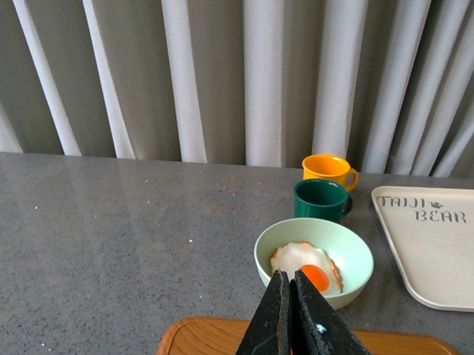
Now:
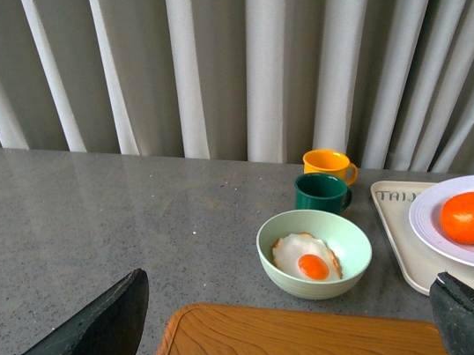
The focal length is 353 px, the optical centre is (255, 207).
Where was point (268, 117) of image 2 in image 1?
[266, 121]
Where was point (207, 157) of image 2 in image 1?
[204, 161]
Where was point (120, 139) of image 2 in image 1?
[115, 143]
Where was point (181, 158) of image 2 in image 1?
[178, 162]
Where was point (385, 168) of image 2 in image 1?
[386, 172]
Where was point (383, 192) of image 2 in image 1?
[384, 197]
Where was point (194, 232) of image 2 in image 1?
[190, 241]
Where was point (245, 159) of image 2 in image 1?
[243, 163]
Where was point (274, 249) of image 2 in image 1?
[272, 259]
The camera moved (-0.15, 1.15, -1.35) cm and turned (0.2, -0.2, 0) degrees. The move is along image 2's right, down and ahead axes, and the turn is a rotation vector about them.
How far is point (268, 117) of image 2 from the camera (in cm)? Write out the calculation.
In image 1: (266, 121)
Lens distortion: small
With the camera's turn undone = (266, 121) rotated by (-0.2, 0.2, 0) degrees = (267, 122)
Disparity in y = 122 - 117 = 5 px, too small to triangulate
Depth ≈ 64.0 cm
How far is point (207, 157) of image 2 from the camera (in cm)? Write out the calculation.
In image 1: (204, 161)
Lens distortion: small
With the camera's turn undone = (204, 161) rotated by (-0.2, 0.2, 0) degrees = (205, 162)
Disparity in y = 162 - 157 = 5 px, too small to triangulate
Depth ≈ 70.6 cm
